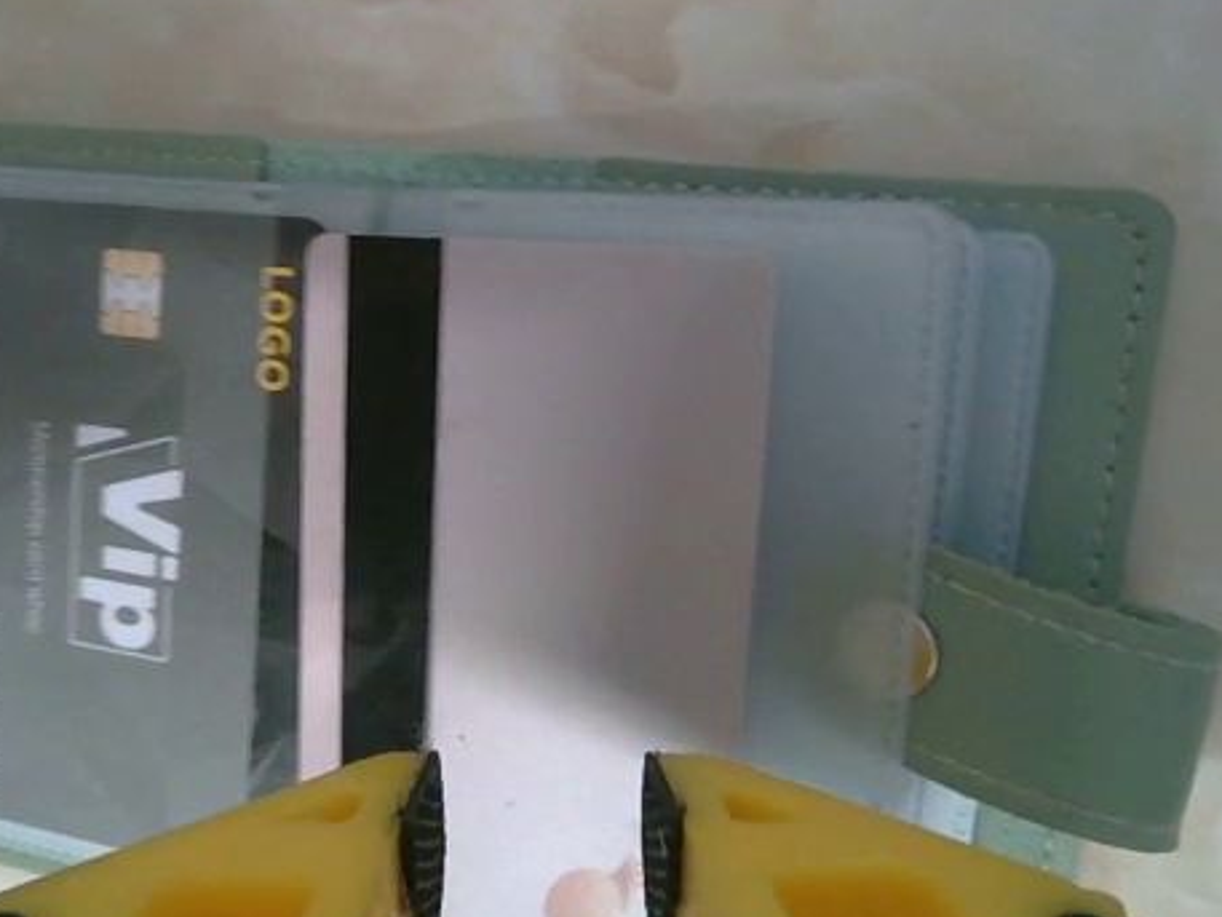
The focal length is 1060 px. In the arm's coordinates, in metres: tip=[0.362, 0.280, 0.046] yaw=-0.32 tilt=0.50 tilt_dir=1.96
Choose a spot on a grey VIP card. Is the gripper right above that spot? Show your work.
Grey VIP card: at (113, 530)
Where the gripper would land: (609, 718)
Offset right in the image ≈ -0.066 m
Offset up in the image ≈ 0.016 m
Image right, in the arm's axes = (cos(yaw), sin(yaw)) = (cos(-0.32), sin(-0.32)) = (0.949, -0.315)
Image up, in the arm's axes = (-sin(yaw), cos(yaw)) = (0.315, 0.949)
Move = offset right * image right + offset up * image up = -0.066 * (0.949, -0.315) + 0.016 * (0.315, 0.949) = (-0.058, 0.036) m
Goal = tip + move = (0.362, 0.280) + (-0.058, 0.036) = (0.304, 0.316) m
Distance to move = sqrt((-0.058)^2 + 0.036^2) = 0.068 m
Lined up (within 0.02 m)? 0.068 >= 0.02, so no
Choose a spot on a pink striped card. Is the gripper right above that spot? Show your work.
Pink striped card: at (592, 506)
Where the gripper would land: (609, 718)
Offset right in the image ≈ -0.002 m
Offset up in the image ≈ 0.022 m
Image right, in the arm's axes = (cos(yaw), sin(yaw)) = (cos(-0.32), sin(-0.32)) = (0.949, -0.315)
Image up, in the arm's axes = (-sin(yaw), cos(yaw)) = (0.315, 0.949)
Move = offset right * image right + offset up * image up = -0.002 * (0.949, -0.315) + 0.022 * (0.315, 0.949) = (0.005, 0.022) m
Goal = tip + move = (0.362, 0.280) + (0.005, 0.022) = (0.367, 0.302) m
Distance to move = sqrt(0.005^2 + 0.022^2) = 0.023 m
Lined up (within 0.02 m)? 0.023 >= 0.02, so no
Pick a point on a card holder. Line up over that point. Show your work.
Card holder: at (1073, 370)
Where the gripper would land: (609, 718)
Offset right in the image ≈ 0.046 m
Offset up in the image ≈ 0.037 m
Image right, in the arm's axes = (cos(yaw), sin(yaw)) = (cos(-0.32), sin(-0.32)) = (0.949, -0.315)
Image up, in the arm's axes = (-sin(yaw), cos(yaw)) = (0.315, 0.949)
Move = offset right * image right + offset up * image up = 0.046 * (0.949, -0.315) + 0.037 * (0.315, 0.949) = (0.055, 0.021) m
Goal = tip + move = (0.362, 0.280) + (0.055, 0.021) = (0.417, 0.301) m
Distance to move = sqrt(0.055^2 + 0.021^2) = 0.059 m
Lined up before moving (within 0.02 m)? 0.059 >= 0.02, so no
